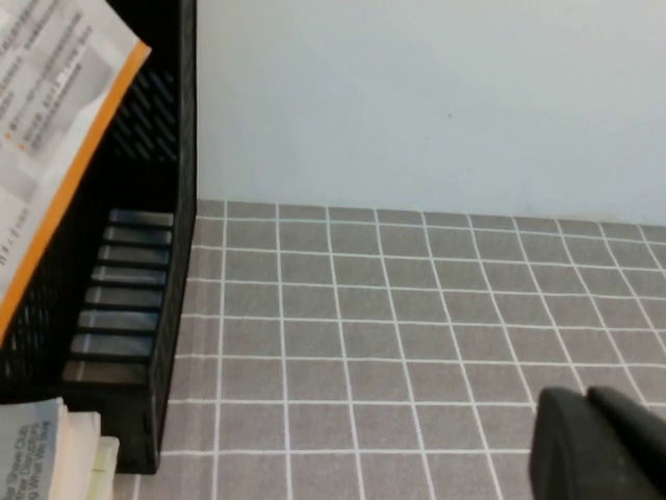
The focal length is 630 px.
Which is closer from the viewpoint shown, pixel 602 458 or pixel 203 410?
pixel 602 458

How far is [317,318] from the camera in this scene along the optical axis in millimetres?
522

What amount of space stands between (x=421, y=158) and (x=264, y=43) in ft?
0.605

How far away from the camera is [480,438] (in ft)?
1.535

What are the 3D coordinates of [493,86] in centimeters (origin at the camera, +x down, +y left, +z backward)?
(-15.5, -14.3, -55.6)

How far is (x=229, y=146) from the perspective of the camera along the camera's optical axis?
1.860ft

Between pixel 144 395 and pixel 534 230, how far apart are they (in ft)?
1.477

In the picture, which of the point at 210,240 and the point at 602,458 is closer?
the point at 602,458

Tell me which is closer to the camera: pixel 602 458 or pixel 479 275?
pixel 602 458

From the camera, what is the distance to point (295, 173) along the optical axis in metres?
0.595

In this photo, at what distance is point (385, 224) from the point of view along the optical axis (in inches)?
24.39

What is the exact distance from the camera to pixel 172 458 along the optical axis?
416mm

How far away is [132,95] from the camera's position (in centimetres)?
50.0

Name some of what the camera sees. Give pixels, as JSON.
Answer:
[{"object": "stand", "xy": [172, 207]}]

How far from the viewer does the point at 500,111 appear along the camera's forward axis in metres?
0.575

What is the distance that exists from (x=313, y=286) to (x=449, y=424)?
0.529ft

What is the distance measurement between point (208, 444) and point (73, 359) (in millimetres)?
118

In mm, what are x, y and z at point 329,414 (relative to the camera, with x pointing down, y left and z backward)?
(109, 1, -460)
